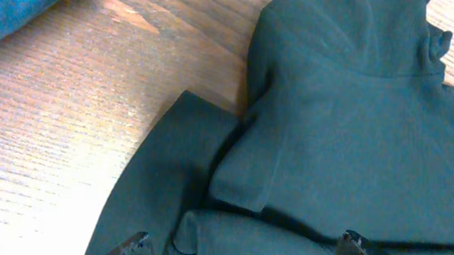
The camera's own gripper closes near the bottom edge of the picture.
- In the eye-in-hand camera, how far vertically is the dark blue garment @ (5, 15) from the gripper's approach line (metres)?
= up: 0.074
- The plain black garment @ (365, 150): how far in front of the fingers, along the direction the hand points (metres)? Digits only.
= 0.157
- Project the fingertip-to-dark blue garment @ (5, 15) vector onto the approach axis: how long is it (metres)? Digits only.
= 0.069
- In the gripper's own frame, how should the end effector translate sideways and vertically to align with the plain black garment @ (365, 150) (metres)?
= right: 0.112; down: 0.040
